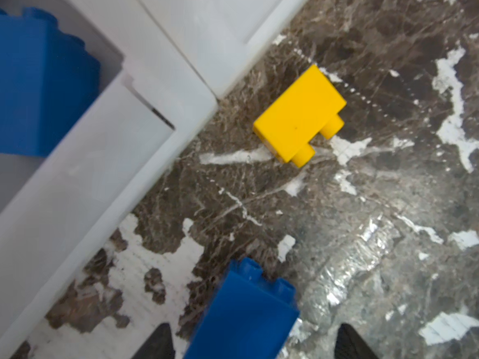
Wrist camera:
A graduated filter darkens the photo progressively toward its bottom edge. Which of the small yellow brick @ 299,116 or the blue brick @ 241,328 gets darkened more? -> The blue brick
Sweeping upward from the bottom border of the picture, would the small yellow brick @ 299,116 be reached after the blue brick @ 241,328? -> Yes
